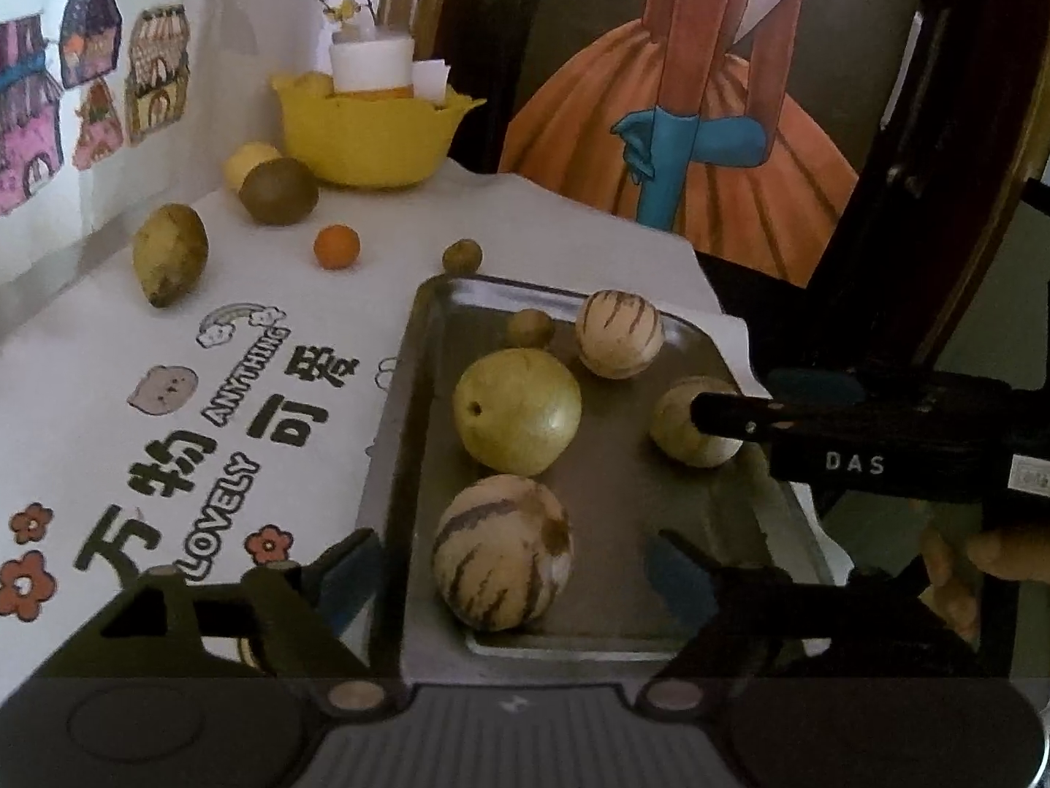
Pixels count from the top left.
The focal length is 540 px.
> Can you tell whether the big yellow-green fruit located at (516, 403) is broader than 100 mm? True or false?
false
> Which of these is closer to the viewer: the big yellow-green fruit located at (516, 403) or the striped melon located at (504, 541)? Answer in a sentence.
Of the big yellow-green fruit located at (516, 403) and the striped melon located at (504, 541), the lower depth value goes to the striped melon.
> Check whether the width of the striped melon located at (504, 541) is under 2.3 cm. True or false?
false
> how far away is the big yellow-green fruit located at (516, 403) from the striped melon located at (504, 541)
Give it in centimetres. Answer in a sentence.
The distance of the striped melon located at (504, 541) from the big yellow-green fruit located at (516, 403) is about 6.4 cm.
